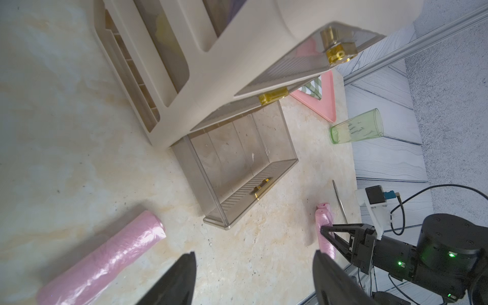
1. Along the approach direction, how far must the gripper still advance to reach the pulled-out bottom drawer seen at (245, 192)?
About 0.159m.
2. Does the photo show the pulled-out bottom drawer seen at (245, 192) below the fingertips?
No.
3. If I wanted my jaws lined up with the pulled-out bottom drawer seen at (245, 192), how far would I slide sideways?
Left by 0.006m.
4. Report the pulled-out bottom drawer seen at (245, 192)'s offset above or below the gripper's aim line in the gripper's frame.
Down by 0.076m.
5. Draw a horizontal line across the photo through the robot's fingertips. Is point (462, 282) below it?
Yes.
